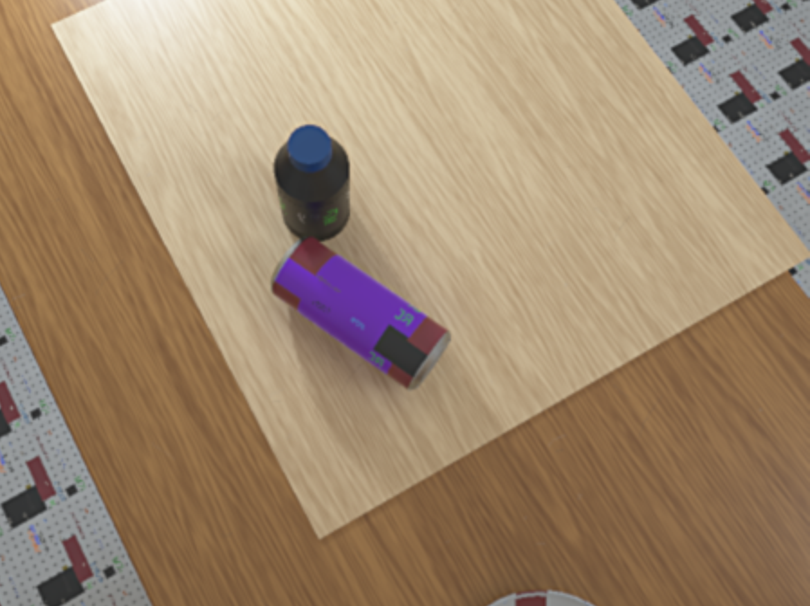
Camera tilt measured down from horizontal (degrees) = 72 deg
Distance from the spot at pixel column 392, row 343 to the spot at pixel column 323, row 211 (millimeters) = 110 millimeters
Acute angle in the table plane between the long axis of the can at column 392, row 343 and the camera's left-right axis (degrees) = 35 deg
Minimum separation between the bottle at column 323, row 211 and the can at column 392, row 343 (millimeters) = 8 millimeters
